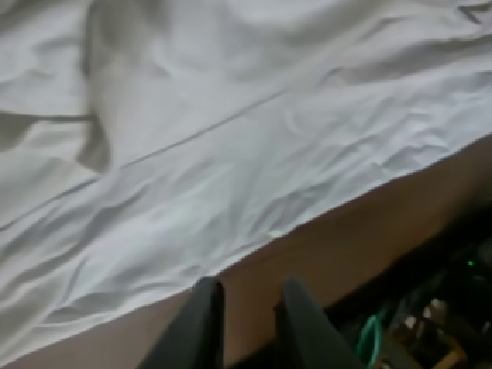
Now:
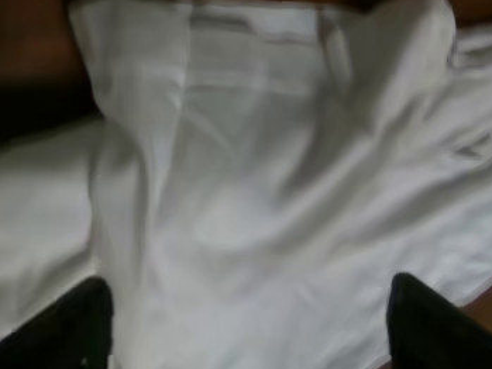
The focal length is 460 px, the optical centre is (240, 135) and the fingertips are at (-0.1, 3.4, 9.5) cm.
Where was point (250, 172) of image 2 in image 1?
out of view
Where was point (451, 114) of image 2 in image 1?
out of view
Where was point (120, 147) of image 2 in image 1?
out of view
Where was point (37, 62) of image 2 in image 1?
out of view
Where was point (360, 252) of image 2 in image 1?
[348, 89]
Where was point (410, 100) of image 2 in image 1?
out of view
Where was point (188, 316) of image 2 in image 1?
[187, 86]
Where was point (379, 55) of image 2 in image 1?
out of view
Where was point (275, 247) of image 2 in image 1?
[292, 37]
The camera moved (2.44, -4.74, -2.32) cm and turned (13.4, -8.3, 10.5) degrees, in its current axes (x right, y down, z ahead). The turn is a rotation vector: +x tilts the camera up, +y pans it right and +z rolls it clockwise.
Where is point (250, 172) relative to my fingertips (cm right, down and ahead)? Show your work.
In image 1: out of view, so can't triangulate
Depth by eye ≈ 17.5 cm
Right of the camera = (x − centre x) × depth ÷ focal length = (250 − 240) × 17.5 ÷ 460 = 0.4 cm
Down from the camera = (y − centre y) × depth ÷ focal length = (172 − 135) × 17.5 ÷ 460 = 1.4 cm
Offset = (right, down, depth) − fingertips = (0.4, 1.4, 17.5) − (-0.1, 3.4, 9.5) = (0.5, -2.0, 8.0) cm
If I closed now, would that point be between the fingertips? no
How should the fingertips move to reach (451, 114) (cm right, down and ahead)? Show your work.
In image 1: out of view, so can't triangulate
Depth by eye ≈ 25.6 cm
Right of the camera ≈ 11.9 cm
Down from the camera ≈ -1.2 cm
Offset = (right, down, depth) − fingertips = (11.9, -1.2, 25.6) − (-0.1, 3.4, 9.5) = (12.0, -4.6, 16.1) cm
If I closed now, would that point be between the fingertips? no
